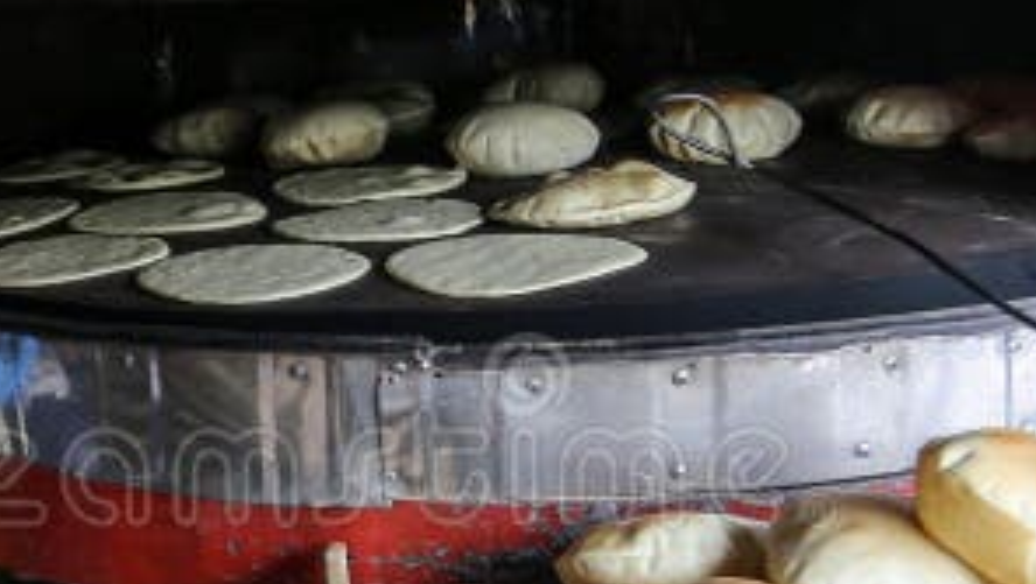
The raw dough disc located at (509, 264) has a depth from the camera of 1.36 m.
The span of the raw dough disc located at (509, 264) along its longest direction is 0.19 m.
